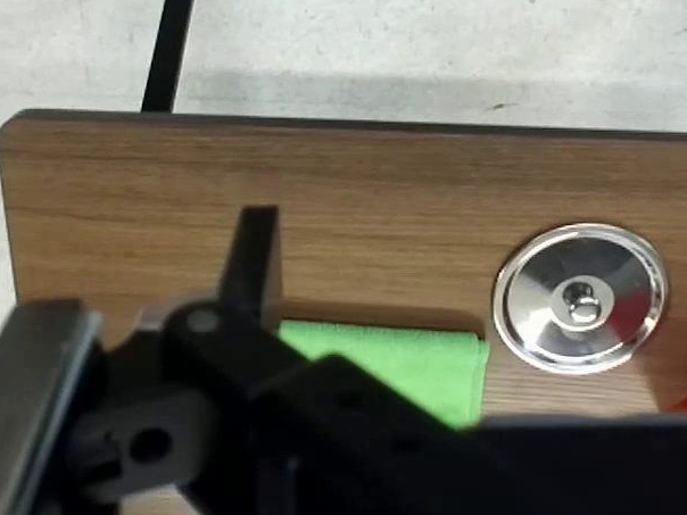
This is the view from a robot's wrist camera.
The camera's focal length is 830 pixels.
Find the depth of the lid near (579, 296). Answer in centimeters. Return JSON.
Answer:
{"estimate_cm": 46.9}
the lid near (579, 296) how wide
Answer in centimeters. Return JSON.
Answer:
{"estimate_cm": 9.7}
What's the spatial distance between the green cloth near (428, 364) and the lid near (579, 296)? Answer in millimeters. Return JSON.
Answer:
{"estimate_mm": 93}
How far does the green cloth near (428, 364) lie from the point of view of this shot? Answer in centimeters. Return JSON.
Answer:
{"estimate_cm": 47.2}
